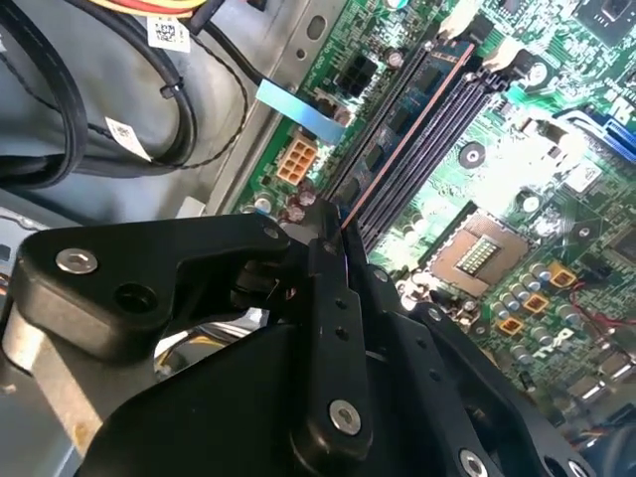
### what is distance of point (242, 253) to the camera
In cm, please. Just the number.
9.8

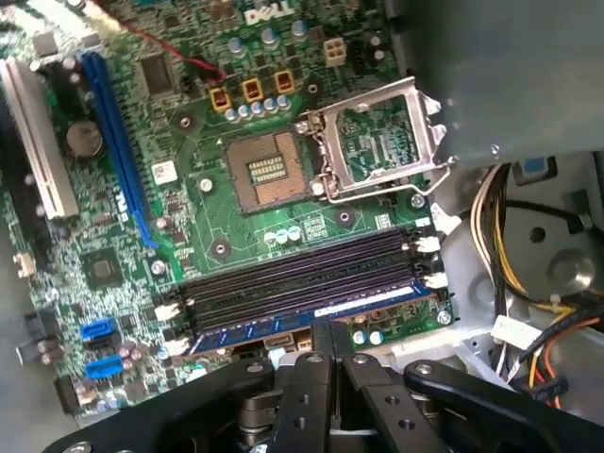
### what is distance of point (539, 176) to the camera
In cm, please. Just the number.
22.4

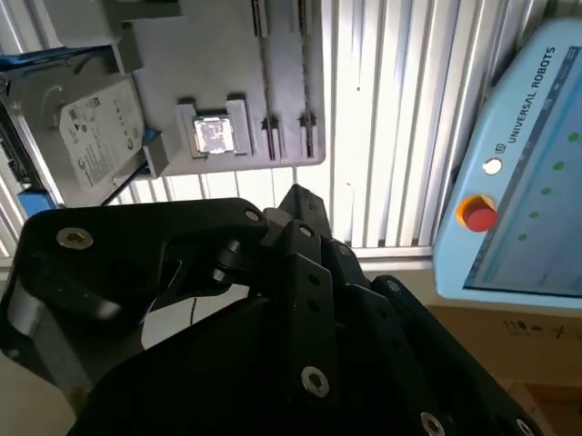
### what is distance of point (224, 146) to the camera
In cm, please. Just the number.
34.5

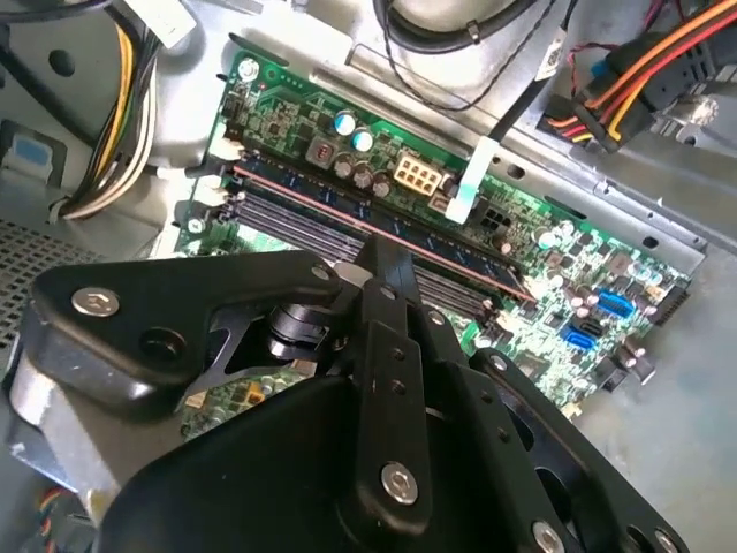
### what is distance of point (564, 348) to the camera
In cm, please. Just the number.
24.9

